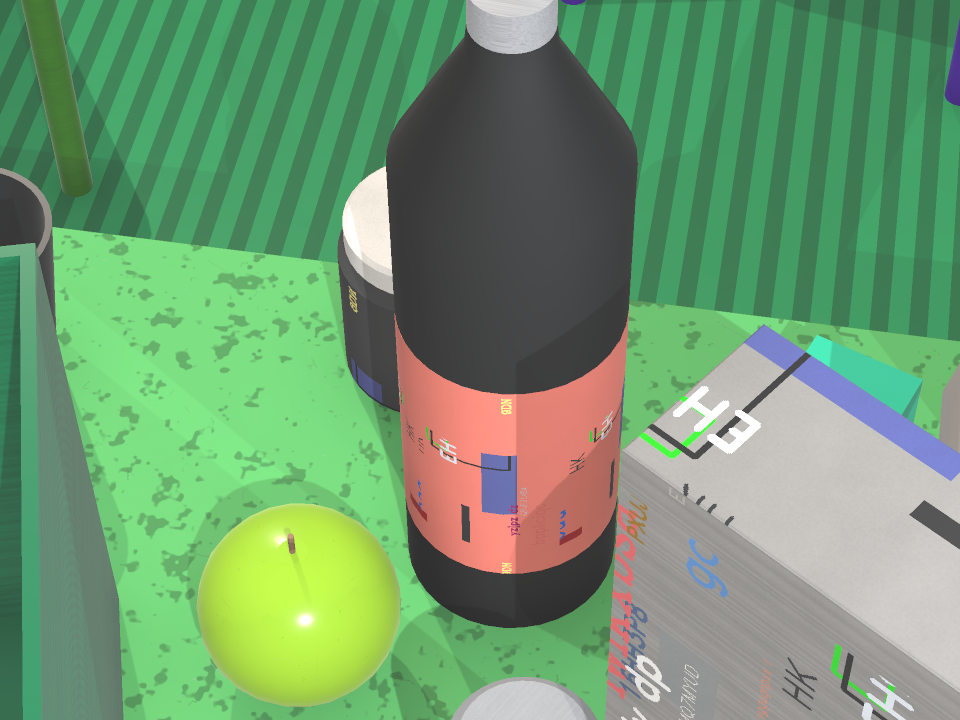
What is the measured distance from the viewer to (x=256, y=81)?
2.13 meters

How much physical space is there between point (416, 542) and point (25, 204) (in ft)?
0.75

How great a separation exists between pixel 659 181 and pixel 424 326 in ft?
4.08

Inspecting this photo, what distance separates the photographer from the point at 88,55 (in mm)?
2156

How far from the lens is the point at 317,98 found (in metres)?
2.12

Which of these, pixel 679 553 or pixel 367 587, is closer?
pixel 679 553

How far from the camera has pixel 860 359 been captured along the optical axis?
97.6 centimetres

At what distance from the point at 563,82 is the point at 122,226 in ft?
4.28

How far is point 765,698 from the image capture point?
2.092ft

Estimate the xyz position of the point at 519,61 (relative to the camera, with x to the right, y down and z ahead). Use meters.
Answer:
(0.013, -0.097, 0.743)

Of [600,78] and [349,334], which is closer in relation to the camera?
[349,334]

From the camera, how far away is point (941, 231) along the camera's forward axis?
78.81 inches

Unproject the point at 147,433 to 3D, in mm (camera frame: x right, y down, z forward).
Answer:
(-148, 33, 1017)

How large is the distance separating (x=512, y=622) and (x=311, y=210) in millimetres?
1117

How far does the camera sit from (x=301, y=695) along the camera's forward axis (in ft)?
2.92

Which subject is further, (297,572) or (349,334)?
(349,334)

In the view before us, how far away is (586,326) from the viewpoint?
0.81 m
